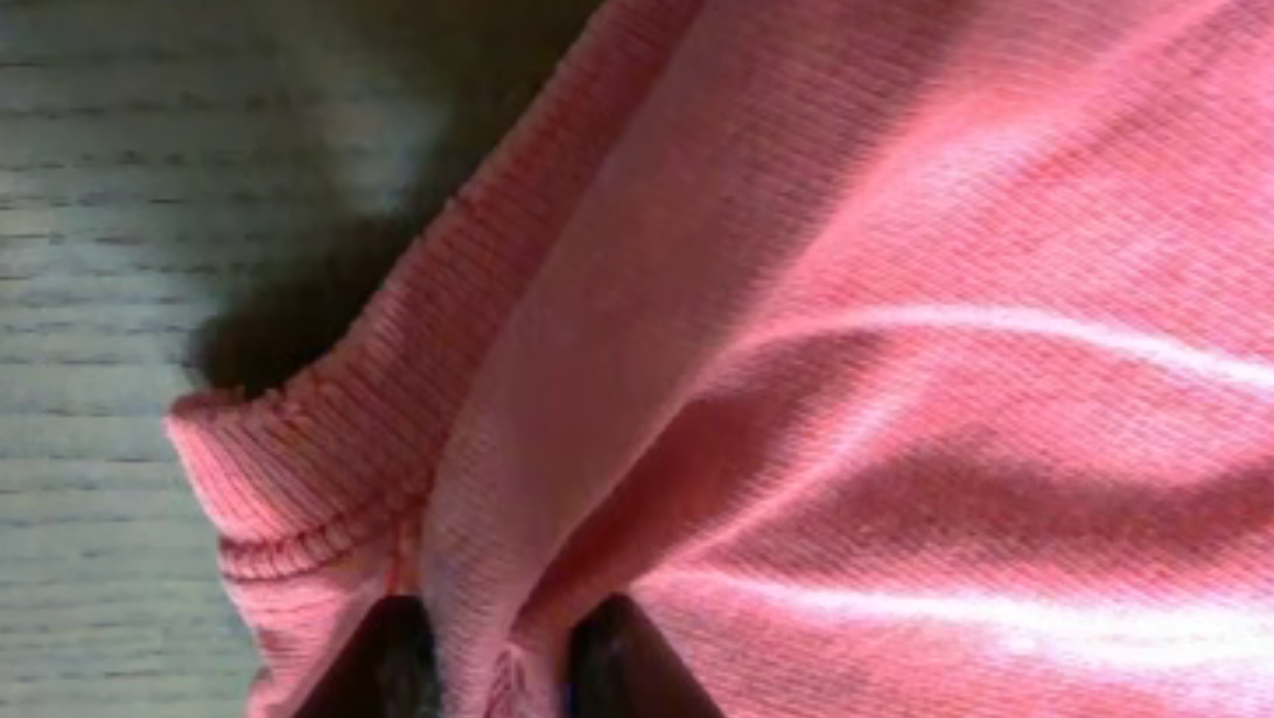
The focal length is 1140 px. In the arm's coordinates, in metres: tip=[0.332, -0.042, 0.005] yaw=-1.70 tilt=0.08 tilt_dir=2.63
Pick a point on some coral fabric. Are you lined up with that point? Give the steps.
Coral fabric: at (992, 323)
Where the gripper would land: (495, 652)
Gap right in the image ≈ 0.039 m
Gap up in the image ≈ 0.027 m
Image right, in the arm's axes = (cos(yaw), sin(yaw)) = (cos(-1.70), sin(-1.70)) = (-0.129, -0.992)
Image up, in the arm's axes = (-sin(yaw), cos(yaw)) = (0.992, -0.129)
Move = gap right × image right + gap up × image up = 0.039 × (-0.129, -0.992) + 0.027 × (0.992, -0.129) = (0.022, -0.042) m
New position = tip + move = (0.332, -0.042) + (0.022, -0.042) = (0.354, -0.084) m
Distance to move = √(0.022² + (-0.042)²) = 0.047 m
Lined up (within 0.02 m)? 0.047 ≥ 0.02, so no
